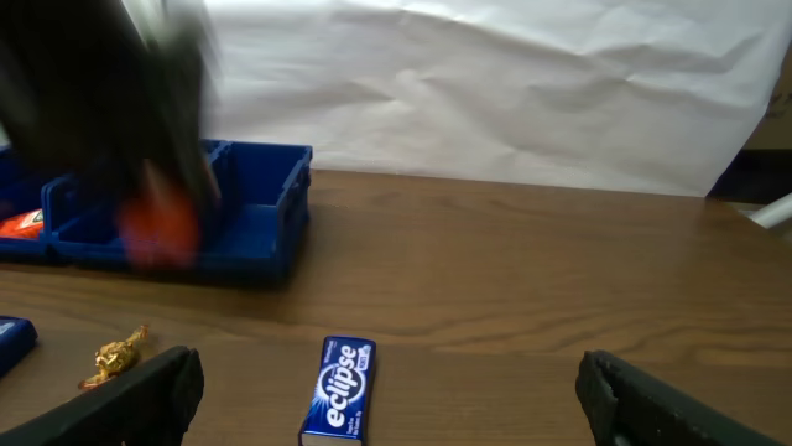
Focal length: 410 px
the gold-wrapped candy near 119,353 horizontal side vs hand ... Left
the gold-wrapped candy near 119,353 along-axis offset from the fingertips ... 13 cm
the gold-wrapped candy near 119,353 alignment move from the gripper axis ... 19 cm left / 13 cm down
